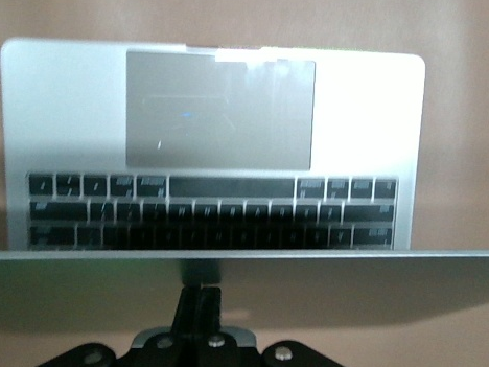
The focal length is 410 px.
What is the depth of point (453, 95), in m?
0.310
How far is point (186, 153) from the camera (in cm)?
29.4
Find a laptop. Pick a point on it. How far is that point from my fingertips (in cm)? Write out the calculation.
Where the fingertips would meet: pixel (201, 311), depth ~ 16.4 cm
Laptop: pixel (185, 148), depth ~ 29.4 cm
Ahead = object depth - fingertip depth = 29.4 - 16.4 = 13.0 cm
Right of the fingertips ~ -2.0 cm
Down from the fingertips ~ -6.9 cm
Total distance = sqrt(ahead**2 + right**2 + down**2) = sqrt(13.0**2 + (-2.0)**2 + (-6.9)**2) = 14.9 cm
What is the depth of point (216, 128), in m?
0.294
